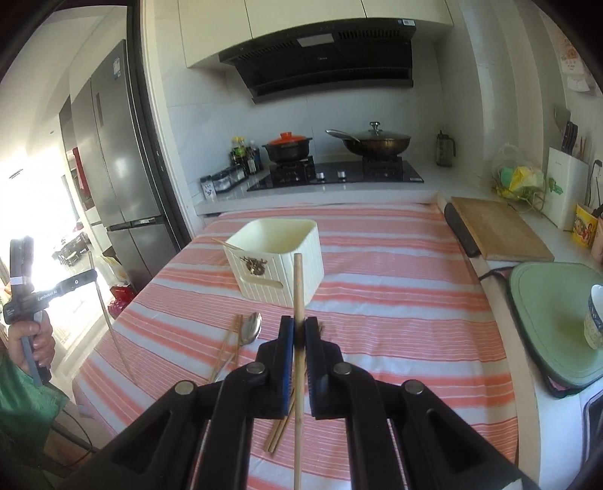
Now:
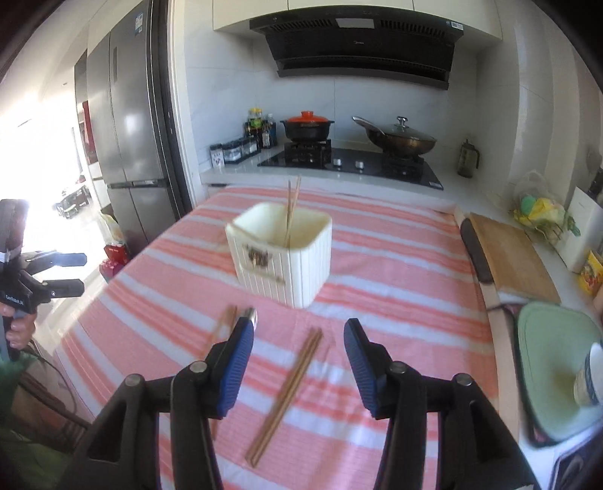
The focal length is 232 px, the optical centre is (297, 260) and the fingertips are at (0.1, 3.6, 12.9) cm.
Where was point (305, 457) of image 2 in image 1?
[321, 441]
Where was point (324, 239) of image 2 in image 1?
[312, 241]
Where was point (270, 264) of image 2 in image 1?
[266, 271]
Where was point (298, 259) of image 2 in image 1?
[290, 262]
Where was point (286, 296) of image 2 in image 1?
[285, 297]
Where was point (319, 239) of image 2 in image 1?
[308, 242]
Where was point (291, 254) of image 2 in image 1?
[284, 258]
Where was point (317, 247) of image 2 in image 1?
[307, 249]
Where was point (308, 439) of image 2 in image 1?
[323, 423]
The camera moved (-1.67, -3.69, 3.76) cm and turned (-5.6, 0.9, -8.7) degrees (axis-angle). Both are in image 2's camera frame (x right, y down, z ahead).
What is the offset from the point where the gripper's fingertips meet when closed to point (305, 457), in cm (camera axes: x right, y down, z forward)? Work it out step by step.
In image 1: (321, 441)
Lens distortion: too large to triangulate
Estimated depth ≈ 20.8 cm
Right of the camera ≈ 1.0 cm
Down from the camera ≈ 24.2 cm
Offset = (right, down, depth) - fingertips = (1.0, 24.2, 20.8) - (0.1, 3.6, 12.9) = (0.9, 20.6, 7.9) cm
Between the fingers? no
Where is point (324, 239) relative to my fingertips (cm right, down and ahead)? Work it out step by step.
In image 1: (312, 241)
Lens distortion: small
Without the rotation = (312, 241) rotated by (5.6, -0.9, 8.7) degrees = (313, 220)
Parallax in y = 220 - 239 = -19 px
Pixels from centre = 220 - 260 = -40 px
Depth = (focal length · move down - pixels from centre · move ahead) / parallax = (232 · (-3.69) - (-40) · 3.76) / (-19) = (-856.08 - (-150.4)) / (-19) = -705.68 / (-19) = 37.1 cm
Right of the camera = (x - centre x) · depth / focal length = (324 - 297) · 37.1 / 232 = 4.3 cm
Down from the camera = (y - centre y) · depth / focal length = (239 - 260) · 37.1 / 232 = -3.4 cm
Offset = (right, down, depth) - fingertips = (4.3, -3.4, 37.1) - (0.1, 3.6, 12.9) = (4.2, -7.0, 24.2) cm
Between the fingers? no
